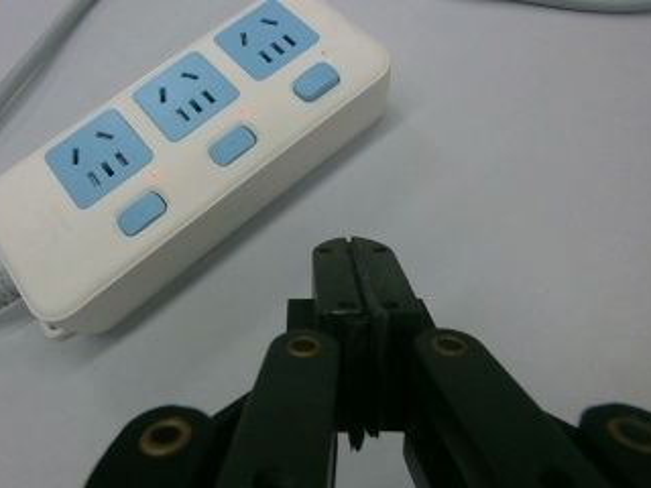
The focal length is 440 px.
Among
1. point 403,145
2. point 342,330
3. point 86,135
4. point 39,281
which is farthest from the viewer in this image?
point 403,145

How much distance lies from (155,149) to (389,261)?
0.365 feet

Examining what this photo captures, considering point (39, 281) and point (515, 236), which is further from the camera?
point (515, 236)

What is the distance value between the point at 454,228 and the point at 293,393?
0.136 m

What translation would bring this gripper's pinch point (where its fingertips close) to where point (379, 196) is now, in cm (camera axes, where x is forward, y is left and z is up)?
(7.6, -1.6, 2.8)

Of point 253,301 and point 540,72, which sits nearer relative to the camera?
point 253,301

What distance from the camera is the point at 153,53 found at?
0.228 m

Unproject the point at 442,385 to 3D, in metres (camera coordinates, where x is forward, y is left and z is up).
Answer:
(0.063, -0.017, -0.020)

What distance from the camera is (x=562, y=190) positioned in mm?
186

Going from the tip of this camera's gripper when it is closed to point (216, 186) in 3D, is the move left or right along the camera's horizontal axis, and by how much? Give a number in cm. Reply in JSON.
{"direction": "left", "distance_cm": 4.7}

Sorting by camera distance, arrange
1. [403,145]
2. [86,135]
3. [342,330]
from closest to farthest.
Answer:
[342,330], [86,135], [403,145]

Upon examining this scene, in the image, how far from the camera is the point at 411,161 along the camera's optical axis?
195 mm

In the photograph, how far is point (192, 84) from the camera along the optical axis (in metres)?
0.179

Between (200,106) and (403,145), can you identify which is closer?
(200,106)

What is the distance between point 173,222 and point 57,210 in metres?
0.046

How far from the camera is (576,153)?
7.55 inches

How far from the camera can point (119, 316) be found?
0.550 feet

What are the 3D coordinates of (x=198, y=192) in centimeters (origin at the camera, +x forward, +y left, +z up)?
(16.2, 4.7, 1.9)

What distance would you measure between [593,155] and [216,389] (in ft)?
0.599

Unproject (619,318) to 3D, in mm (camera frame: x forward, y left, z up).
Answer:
(166, -109, -28)

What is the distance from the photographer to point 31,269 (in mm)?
154

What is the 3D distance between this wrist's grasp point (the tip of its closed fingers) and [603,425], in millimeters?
65

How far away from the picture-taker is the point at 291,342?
74 mm

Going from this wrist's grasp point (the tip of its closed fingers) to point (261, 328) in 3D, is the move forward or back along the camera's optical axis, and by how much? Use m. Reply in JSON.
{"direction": "forward", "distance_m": 0.058}

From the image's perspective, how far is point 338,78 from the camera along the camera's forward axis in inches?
6.89

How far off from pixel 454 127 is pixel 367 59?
0.168 ft

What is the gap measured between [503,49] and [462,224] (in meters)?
0.096
